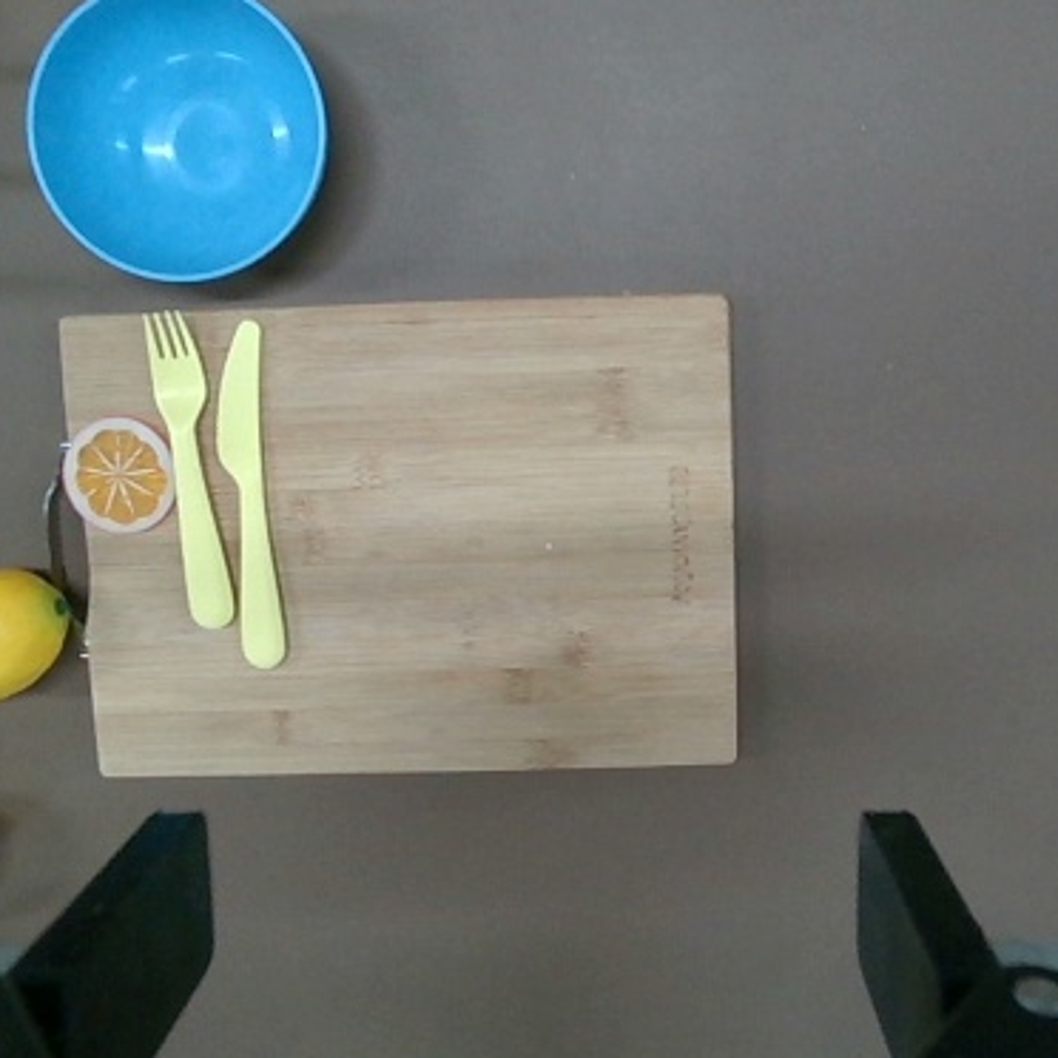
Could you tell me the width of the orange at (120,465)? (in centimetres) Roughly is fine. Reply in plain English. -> 5 centimeters wide.
